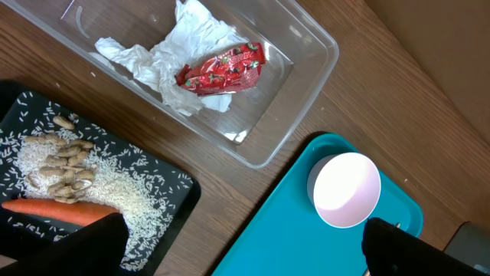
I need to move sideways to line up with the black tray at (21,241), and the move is 294 millimetres to the left.
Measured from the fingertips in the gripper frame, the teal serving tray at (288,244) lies 72 millimetres to the right, 278 millimetres down and 231 millimetres forward.
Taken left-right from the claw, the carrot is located 216 millimetres to the left.
